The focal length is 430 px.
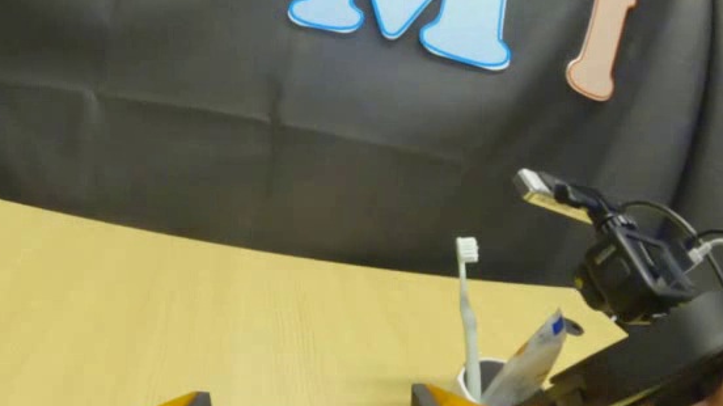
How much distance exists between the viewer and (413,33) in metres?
0.702

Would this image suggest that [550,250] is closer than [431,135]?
No

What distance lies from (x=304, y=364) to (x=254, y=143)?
1.515 feet

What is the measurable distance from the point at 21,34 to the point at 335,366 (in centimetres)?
85.0

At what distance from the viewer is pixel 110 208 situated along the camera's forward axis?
70.5 centimetres

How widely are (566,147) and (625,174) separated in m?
0.197

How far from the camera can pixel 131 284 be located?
0.467 metres

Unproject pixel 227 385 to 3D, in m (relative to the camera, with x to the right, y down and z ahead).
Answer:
(-0.127, 0.204, 0.359)

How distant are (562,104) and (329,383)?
725 millimetres

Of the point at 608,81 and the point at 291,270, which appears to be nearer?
the point at 291,270

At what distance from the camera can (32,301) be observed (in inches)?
13.98

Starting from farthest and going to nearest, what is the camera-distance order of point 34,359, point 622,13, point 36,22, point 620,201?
point 620,201, point 622,13, point 36,22, point 34,359

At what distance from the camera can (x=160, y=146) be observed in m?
0.691

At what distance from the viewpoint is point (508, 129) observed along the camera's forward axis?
0.776 metres

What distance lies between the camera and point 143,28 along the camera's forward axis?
0.615m

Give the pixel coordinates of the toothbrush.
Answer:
(468, 301)

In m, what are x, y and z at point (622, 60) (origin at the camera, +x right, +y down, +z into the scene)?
(0.587, -0.349, 0.744)

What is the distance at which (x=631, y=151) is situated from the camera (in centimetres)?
81.6
